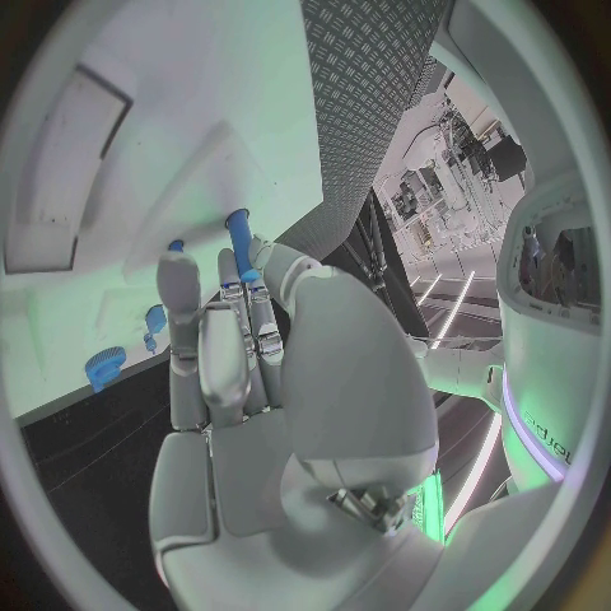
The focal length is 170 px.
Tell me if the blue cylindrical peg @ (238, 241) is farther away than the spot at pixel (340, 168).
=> Nope.
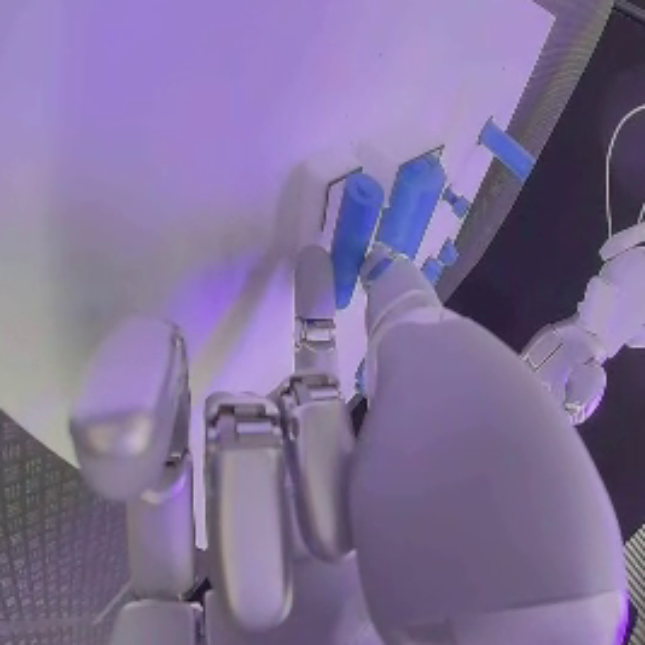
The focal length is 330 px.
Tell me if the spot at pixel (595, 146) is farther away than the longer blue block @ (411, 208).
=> Yep.
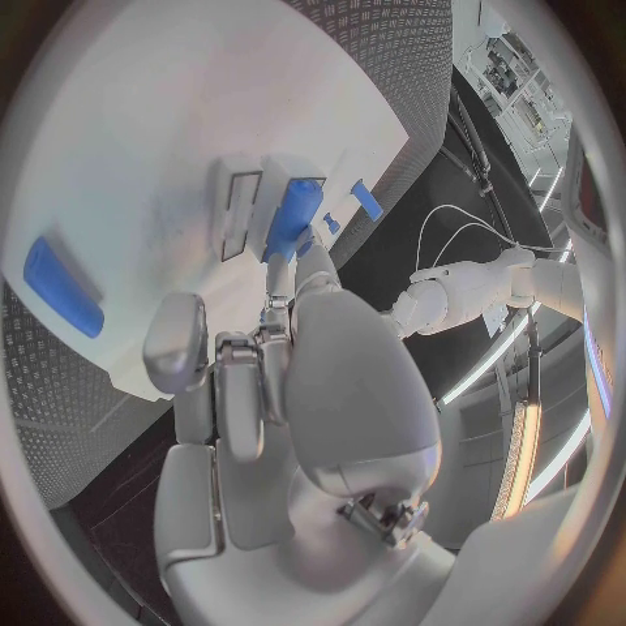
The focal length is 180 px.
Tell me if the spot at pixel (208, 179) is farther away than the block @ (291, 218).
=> Nope.
